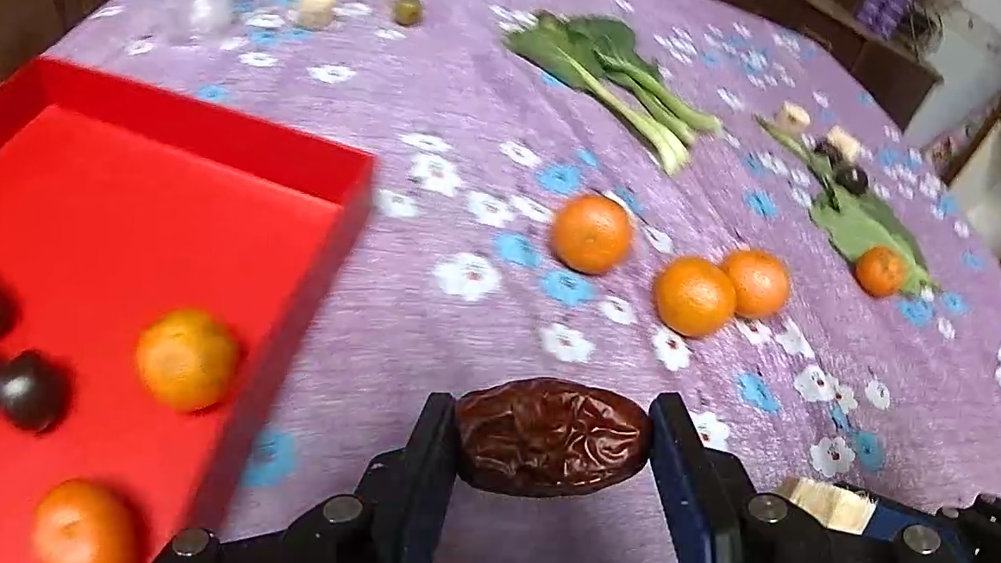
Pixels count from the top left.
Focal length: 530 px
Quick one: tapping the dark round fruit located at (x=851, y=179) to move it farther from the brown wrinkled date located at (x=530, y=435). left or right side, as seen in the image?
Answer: left
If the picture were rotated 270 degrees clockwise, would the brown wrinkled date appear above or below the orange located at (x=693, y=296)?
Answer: below
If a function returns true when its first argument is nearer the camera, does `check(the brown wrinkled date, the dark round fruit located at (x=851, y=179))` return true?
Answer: yes
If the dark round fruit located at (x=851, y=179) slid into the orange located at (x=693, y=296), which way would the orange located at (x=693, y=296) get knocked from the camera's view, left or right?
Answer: left
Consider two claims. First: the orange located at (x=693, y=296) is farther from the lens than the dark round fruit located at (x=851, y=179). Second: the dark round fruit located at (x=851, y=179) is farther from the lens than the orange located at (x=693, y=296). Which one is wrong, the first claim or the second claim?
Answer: the first claim
